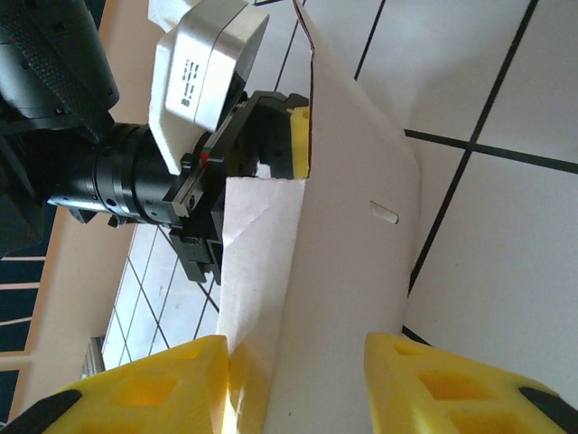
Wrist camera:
<question>Depth-wise, the point at (433, 139) or the point at (23, 20): which comes first? Answer in a sentence.</question>
<answer>From the camera's viewpoint, the closer of the point at (433, 139) and the point at (23, 20) is the point at (23, 20).</answer>
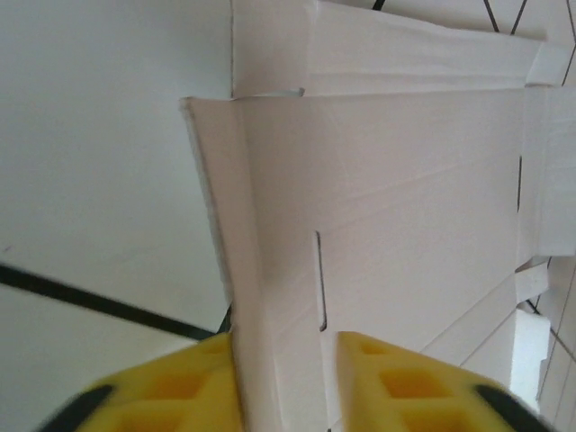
<question>Depth-wise, the point at (490, 410) or the point at (310, 184): which comes first? Answer in a sentence.</question>
<answer>From the camera's viewpoint, the closer of the point at (490, 410) and the point at (310, 184) is the point at (490, 410).</answer>
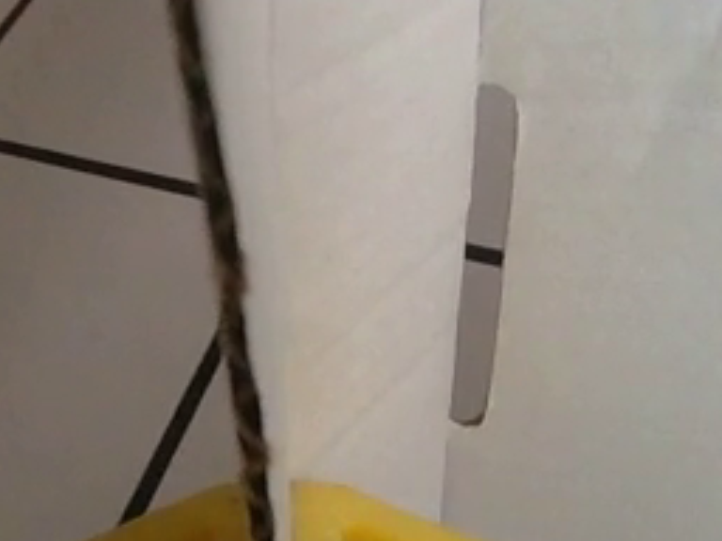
<question>Depth-wise, the point at (122, 266) or the point at (624, 198): which comes first? Answer in a sentence.</question>
<answer>From the camera's viewpoint, the closer of the point at (122, 266) and the point at (624, 198) is the point at (624, 198).</answer>
